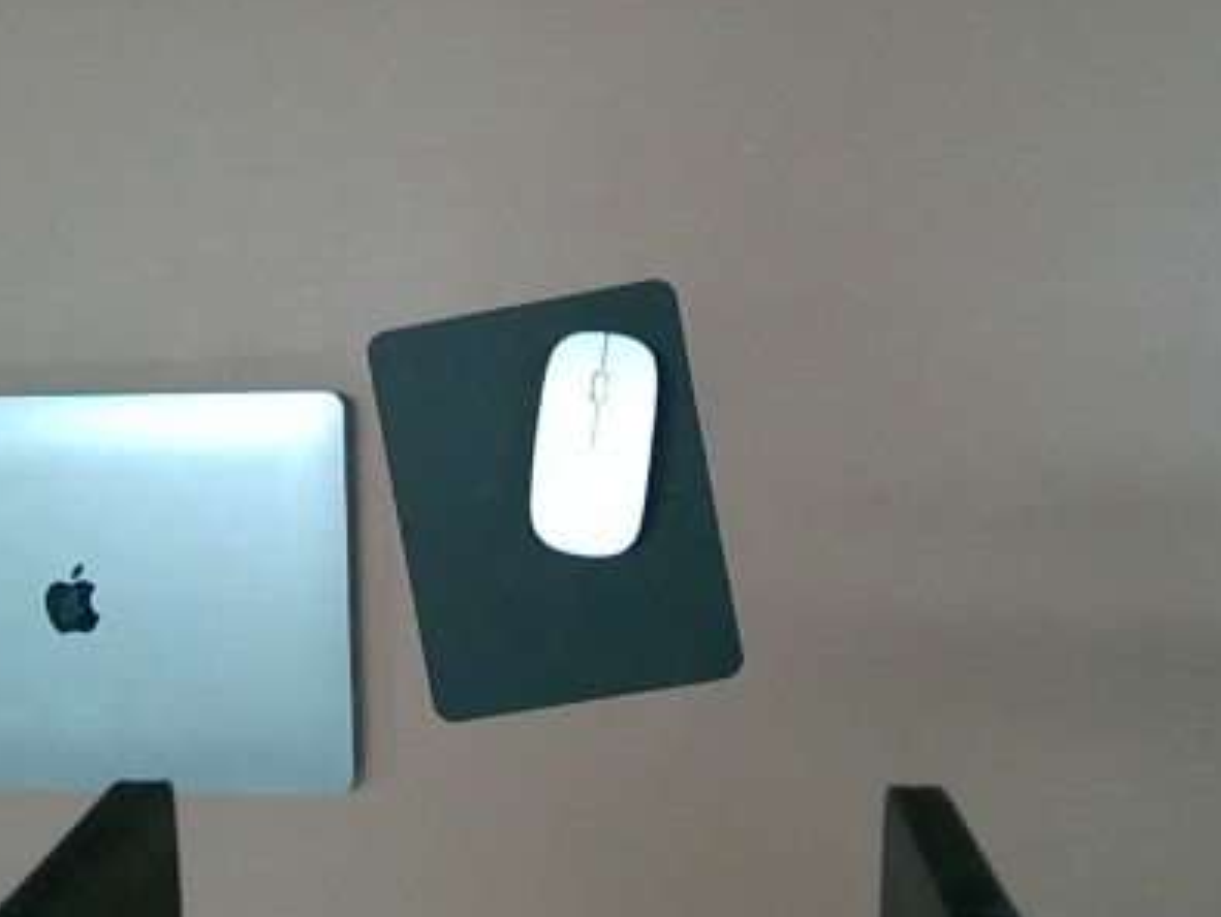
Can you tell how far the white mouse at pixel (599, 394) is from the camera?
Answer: 0.604m
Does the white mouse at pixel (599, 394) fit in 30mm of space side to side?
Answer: Nope
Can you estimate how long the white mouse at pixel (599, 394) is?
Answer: 0.115m
